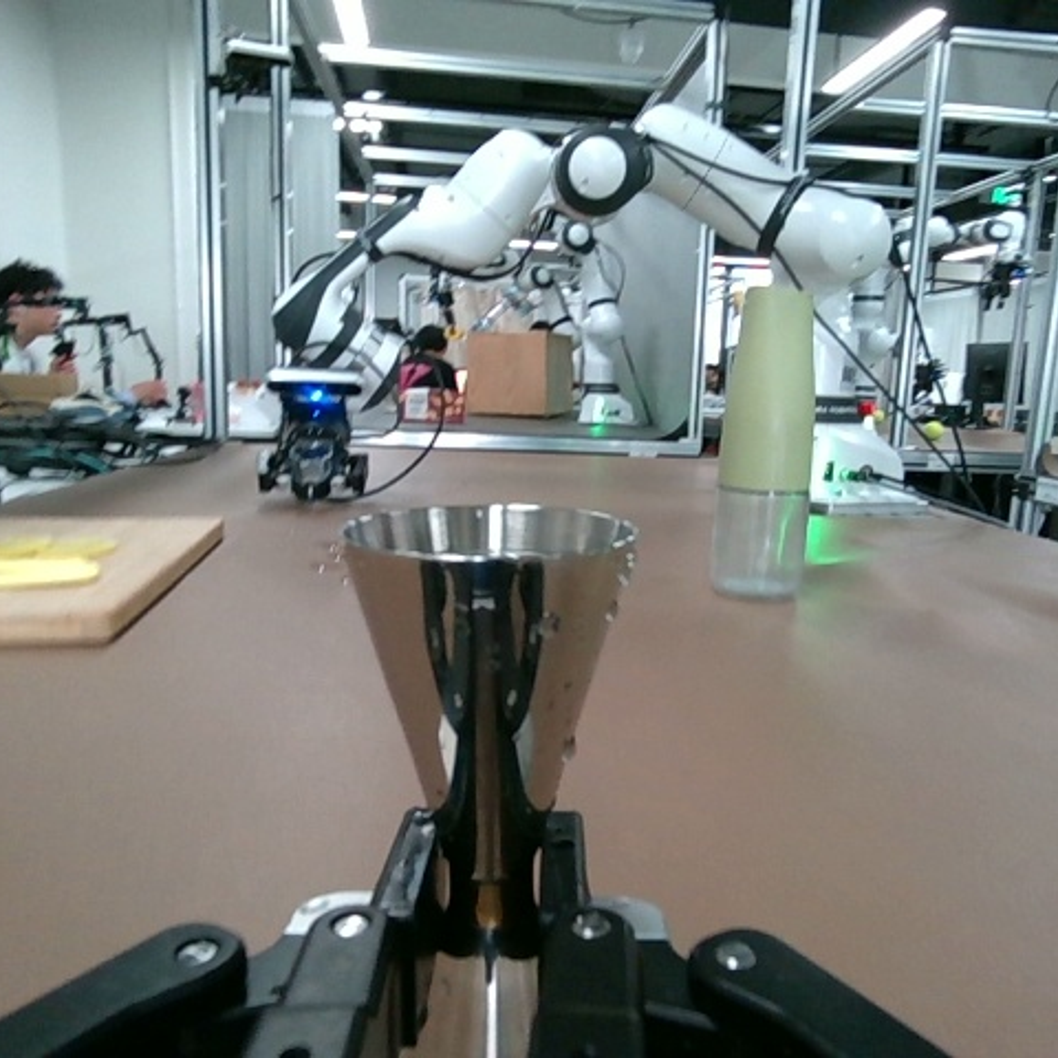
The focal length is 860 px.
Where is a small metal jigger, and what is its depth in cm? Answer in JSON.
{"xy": [486, 600], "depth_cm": 11.1}
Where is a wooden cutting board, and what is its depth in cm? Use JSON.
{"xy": [157, 549], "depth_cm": 66.3}
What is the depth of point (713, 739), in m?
0.394
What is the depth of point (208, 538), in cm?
74.5
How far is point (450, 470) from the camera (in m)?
1.492
